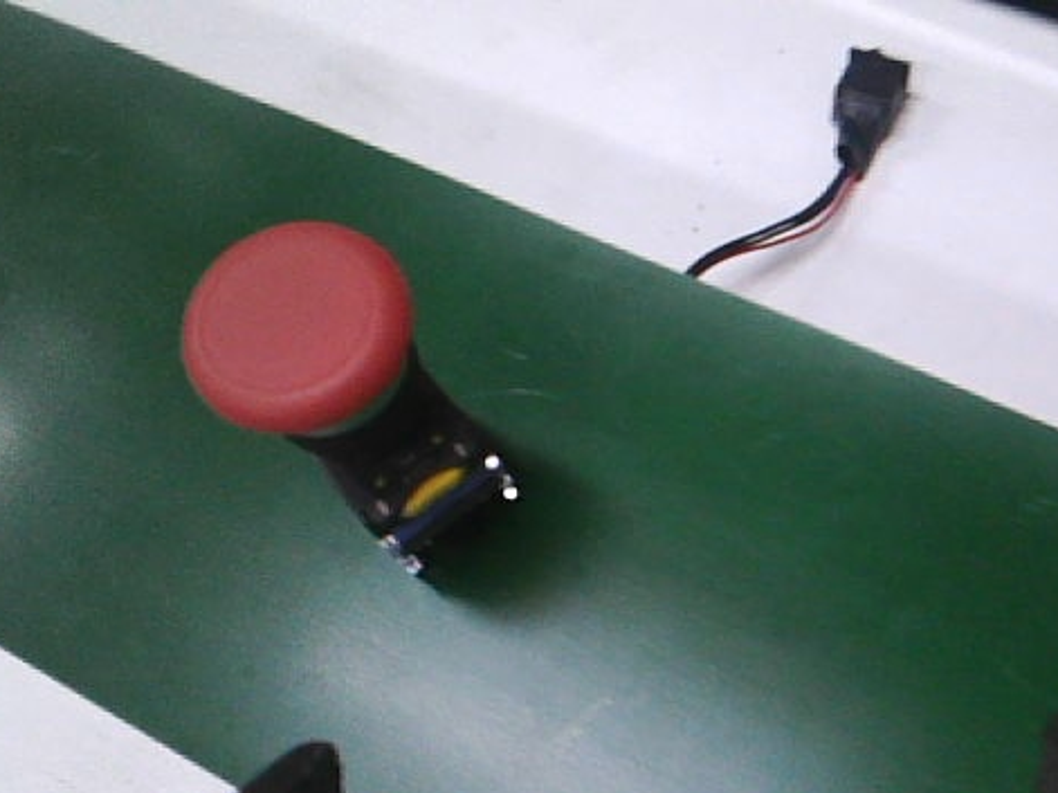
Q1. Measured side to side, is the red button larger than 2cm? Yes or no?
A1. yes

